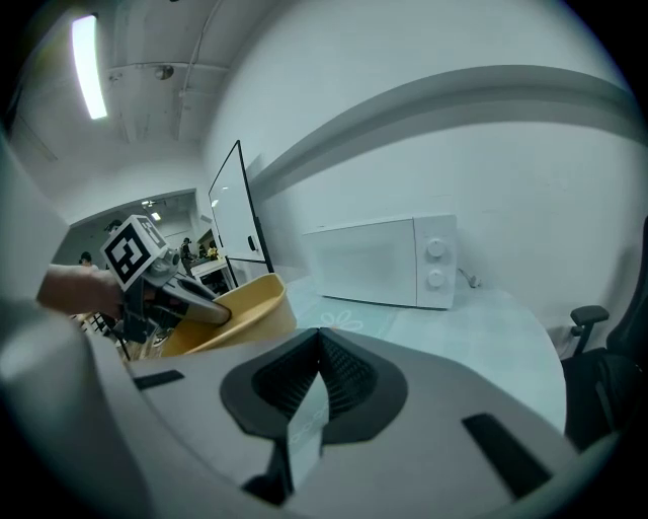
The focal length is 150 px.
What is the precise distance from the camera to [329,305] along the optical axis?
518mm

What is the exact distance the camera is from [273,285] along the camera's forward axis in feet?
0.76

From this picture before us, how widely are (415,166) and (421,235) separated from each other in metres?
0.43

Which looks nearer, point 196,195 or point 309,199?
point 309,199

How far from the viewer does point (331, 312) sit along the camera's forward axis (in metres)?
0.48

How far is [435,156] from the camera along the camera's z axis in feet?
1.54

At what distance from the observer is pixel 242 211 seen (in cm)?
102.7

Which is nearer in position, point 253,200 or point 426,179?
point 426,179

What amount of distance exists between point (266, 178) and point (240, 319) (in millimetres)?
1268

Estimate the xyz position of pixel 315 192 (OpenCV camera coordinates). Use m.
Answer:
(-0.055, -0.407, 0.924)

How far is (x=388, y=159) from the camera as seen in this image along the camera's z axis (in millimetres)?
596

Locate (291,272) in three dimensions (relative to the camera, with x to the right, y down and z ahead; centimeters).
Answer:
(-30.6, 14.6, 139.4)

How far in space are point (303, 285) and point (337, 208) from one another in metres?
0.47

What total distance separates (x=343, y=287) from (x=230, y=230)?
1.35m

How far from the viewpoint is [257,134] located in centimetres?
88.3

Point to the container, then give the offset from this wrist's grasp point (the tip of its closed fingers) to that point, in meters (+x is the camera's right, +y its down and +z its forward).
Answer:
[230,313], offset (-0.136, 0.034, 0.097)

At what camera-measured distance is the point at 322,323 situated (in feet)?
1.42

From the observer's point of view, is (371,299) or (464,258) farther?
(464,258)
